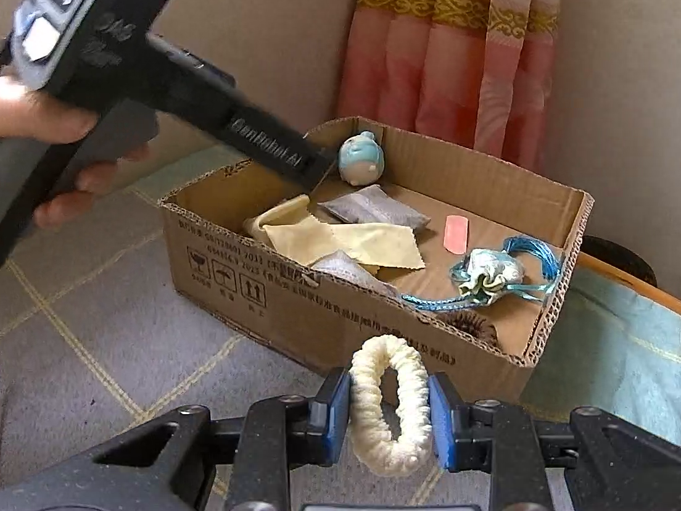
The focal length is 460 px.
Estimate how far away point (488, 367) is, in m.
0.215
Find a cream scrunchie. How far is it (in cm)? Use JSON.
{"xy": [383, 454], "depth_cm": 12.5}
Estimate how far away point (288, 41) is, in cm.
60.6
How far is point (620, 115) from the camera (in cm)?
94.2
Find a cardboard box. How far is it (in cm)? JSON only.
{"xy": [314, 318], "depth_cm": 25.7}
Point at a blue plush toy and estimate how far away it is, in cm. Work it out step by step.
Pixel: (359, 158)
Edges: (338, 170), (382, 151)
Size in the image = √((382 - 338)² + (170 - 151)²) = 48 px
Real size ≈ 4.6 cm
Depth = focal length × real size / size in the image = 460 × 4.6 / 48 = 44.1 cm
